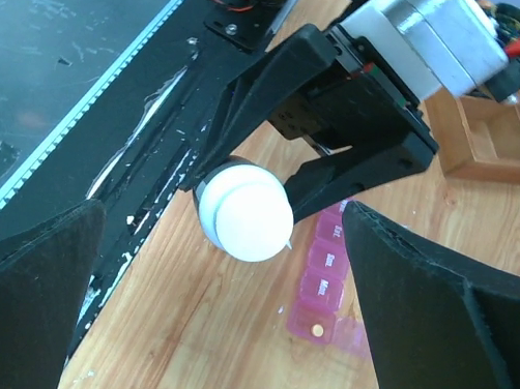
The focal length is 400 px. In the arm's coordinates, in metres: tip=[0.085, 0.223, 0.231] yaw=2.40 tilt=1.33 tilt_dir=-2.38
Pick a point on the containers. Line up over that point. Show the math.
Containers: at (325, 282)
Going straight down, the gripper lands at: (159, 293)
Offset right in the image ≈ 0.143 m
Offset up in the image ≈ 0.011 m
Image right, in the arm's axes = (cos(yaw), sin(yaw)) = (cos(2.40), sin(2.40)) = (-0.737, 0.675)
Image up, in the arm's axes = (-sin(yaw), cos(yaw)) = (-0.675, -0.737)
Move = offset right * image right + offset up * image up = 0.143 * (-0.737, 0.675) + 0.011 * (-0.675, -0.737) = (-0.113, 0.088) m
Target = tip + move = (0.085, 0.223) + (-0.113, 0.088) = (-0.028, 0.311) m
Distance to move = sqrt((-0.113)^2 + 0.088^2) = 0.143 m
Lined up before moving (within 0.02 m)? 0.143 >= 0.02, so no
